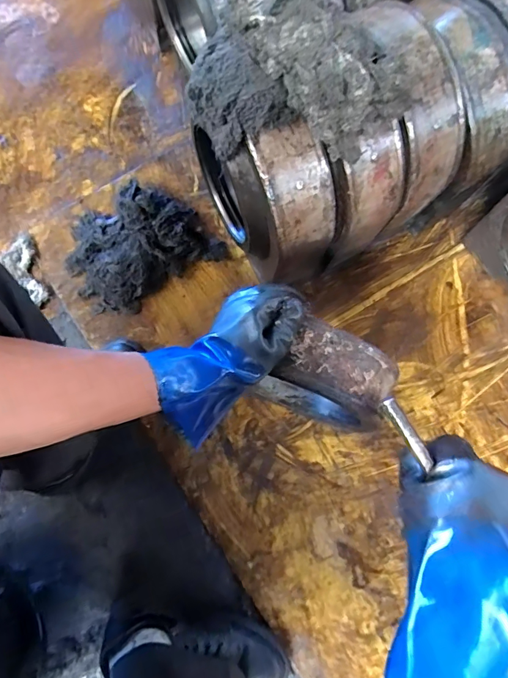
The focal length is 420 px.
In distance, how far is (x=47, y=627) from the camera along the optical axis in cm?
63.7

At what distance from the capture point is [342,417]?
63.1cm

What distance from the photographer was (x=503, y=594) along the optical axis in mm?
239

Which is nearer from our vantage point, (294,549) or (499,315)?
(294,549)

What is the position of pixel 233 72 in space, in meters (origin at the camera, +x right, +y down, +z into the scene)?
(-0.021, -0.280, 0.448)

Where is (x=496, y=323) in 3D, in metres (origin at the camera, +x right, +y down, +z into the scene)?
(0.449, -0.028, 0.776)

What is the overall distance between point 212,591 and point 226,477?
0.560 feet

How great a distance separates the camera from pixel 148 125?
0.869 meters

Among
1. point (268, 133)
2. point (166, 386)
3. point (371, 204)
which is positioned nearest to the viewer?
point (166, 386)

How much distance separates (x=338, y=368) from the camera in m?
0.483

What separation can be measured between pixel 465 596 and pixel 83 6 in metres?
1.242

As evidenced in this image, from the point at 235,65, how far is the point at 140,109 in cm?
49.5

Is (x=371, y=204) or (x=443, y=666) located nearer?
(x=443, y=666)

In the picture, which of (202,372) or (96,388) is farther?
(202,372)

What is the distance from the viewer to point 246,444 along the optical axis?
0.716 metres

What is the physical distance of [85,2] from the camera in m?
0.946

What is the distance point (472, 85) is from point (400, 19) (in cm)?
12.6

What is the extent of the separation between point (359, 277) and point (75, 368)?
58.2cm

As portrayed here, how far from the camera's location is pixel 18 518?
682 millimetres

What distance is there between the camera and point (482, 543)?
0.263 meters

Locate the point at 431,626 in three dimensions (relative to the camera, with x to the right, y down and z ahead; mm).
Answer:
(105, 171, 247)

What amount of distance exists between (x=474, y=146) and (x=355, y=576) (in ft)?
2.191

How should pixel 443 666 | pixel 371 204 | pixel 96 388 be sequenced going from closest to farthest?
pixel 443 666, pixel 96 388, pixel 371 204
